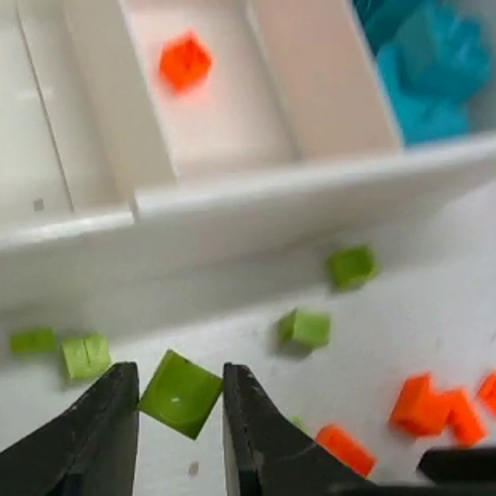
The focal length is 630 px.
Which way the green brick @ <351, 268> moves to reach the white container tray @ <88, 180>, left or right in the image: left.
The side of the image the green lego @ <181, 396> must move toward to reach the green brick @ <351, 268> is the right.
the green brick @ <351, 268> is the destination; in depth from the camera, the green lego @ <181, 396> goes farther
